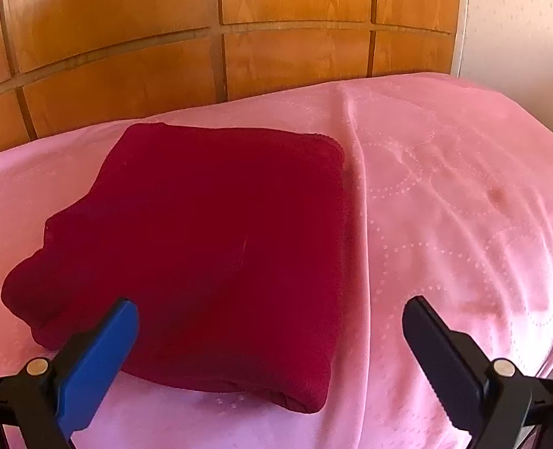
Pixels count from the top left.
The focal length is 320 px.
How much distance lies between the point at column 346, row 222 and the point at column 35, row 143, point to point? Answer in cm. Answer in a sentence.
The direct distance between the point at column 346, row 222 and the point at column 35, row 143 works out to 53.2 centimetres.
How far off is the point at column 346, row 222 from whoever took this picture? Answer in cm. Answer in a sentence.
Relative to the camera, the point at column 346, row 222 sits at a depth of 28.4 centimetres.
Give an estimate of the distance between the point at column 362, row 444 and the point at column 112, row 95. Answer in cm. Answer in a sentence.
The distance separating the point at column 362, row 444 and the point at column 112, row 95 is roughly 60.6 centimetres.
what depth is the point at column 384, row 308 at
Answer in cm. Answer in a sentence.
The camera sees the point at column 384, row 308 at a depth of 22.1 centimetres.
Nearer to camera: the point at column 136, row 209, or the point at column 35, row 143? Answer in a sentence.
When the point at column 136, row 209 and the point at column 35, row 143 are compared by distance to the camera, the closer is the point at column 136, row 209.
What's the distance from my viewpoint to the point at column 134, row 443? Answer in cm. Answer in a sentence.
From the lens, the point at column 134, row 443 is about 14.4 centimetres away.
